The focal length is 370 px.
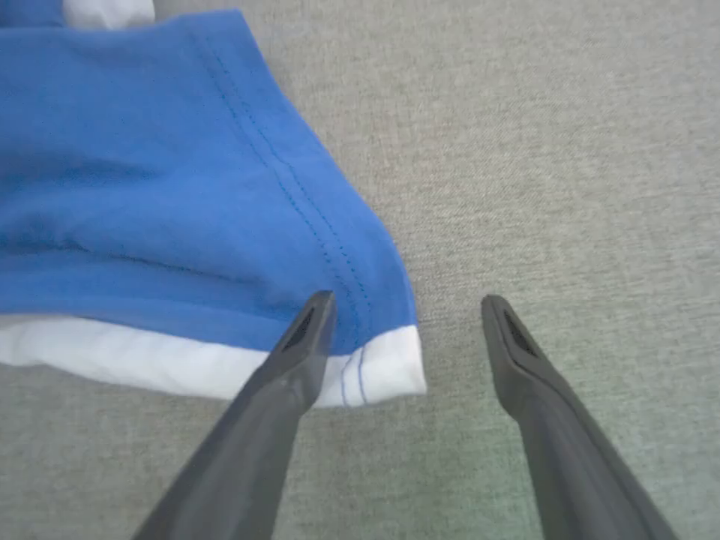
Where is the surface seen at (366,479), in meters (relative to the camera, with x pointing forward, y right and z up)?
(0.101, 0.002, -0.057)

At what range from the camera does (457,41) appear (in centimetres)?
14.0

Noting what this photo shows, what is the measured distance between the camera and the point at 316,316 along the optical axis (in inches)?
3.79

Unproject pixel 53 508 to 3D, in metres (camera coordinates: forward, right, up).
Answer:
(0.114, -0.091, -0.071)

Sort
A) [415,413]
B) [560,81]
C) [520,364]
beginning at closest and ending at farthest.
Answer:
[520,364] → [415,413] → [560,81]

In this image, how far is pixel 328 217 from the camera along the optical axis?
119 mm

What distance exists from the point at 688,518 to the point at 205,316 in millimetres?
143

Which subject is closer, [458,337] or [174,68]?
[458,337]

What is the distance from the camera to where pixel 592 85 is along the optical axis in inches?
4.92

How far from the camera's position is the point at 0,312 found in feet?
0.412

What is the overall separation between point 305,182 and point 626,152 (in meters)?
0.108

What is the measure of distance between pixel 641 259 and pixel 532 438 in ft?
0.236

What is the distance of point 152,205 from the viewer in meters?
0.124

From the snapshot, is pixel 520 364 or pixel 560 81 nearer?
pixel 520 364

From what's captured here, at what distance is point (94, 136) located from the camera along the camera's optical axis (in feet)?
0.433

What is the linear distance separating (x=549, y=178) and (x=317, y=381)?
0.096 m

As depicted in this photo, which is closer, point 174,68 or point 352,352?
point 352,352

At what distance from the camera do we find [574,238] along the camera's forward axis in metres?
0.109

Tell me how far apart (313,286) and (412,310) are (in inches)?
1.22

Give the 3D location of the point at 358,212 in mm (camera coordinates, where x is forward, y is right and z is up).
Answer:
(119, 0, 18)

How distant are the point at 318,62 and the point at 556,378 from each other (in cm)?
14.1

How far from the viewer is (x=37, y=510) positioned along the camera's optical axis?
11.5 cm

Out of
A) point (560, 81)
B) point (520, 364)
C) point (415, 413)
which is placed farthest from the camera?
point (560, 81)
